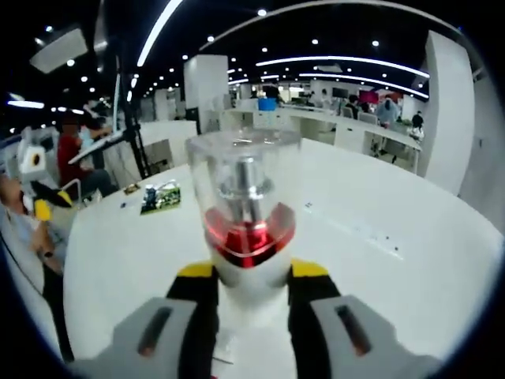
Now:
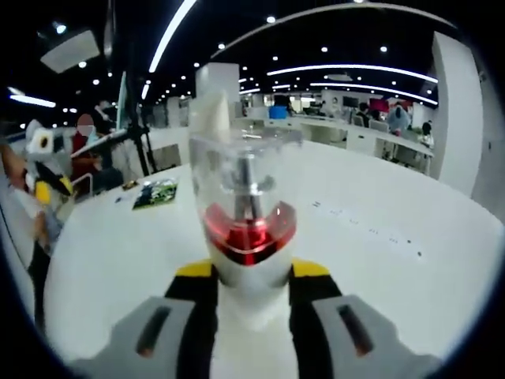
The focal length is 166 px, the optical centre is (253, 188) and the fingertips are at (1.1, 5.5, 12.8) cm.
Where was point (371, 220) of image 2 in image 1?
[360, 220]
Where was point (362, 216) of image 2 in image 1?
[352, 216]
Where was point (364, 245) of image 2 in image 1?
[353, 243]
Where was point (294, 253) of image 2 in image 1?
[293, 254]
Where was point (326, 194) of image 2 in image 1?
[316, 193]
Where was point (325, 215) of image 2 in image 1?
[316, 215]
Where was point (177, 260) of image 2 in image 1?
[179, 262]
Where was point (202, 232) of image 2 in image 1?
[203, 235]
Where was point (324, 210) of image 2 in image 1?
[315, 210]
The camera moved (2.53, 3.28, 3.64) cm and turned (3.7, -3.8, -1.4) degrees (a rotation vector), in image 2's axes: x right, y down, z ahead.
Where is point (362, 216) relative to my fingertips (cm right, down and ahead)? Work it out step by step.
In image 1: (352, 216)
Lens distortion: noticeable, but triangulation still works here
Corrected for the turn = (352, 216) rotated by (-3.7, 3.8, 1.4) degrees = (368, 231)
Shift in y = 231 - 216 = 15 px
Pixels from centre = 231 - 188 = 43 px
Depth = (focal length × move down - pixels from centre × move ahead) / shift = (166 × 3.28 - 43 × 3.64) / 15 = (544.48 - 156.52) / 15 = 387.96 / 15 = 25.9 cm
Right of the camera ≈ 20.5 cm
Down from the camera ≈ 5.3 cm
Offset = (right, down, depth) - fingertips = (20.5, 5.3, 25.9) - (1.1, 5.5, 12.8) = (19.4, -0.2, 13.1) cm
Would closing now pinch that exact spot? no
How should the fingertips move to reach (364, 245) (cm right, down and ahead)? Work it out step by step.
In image 1: (353, 243)
Lens distortion: too large to triangulate
Depth ≈ 19.8 cm
Right of the camera ≈ 16.8 cm
Down from the camera ≈ 8.6 cm
Offset = (right, down, depth) - fingertips = (16.8, 8.6, 19.8) - (1.1, 5.5, 12.8) = (15.7, 3.1, 7.0) cm
Would closing now pinch that exact spot? no
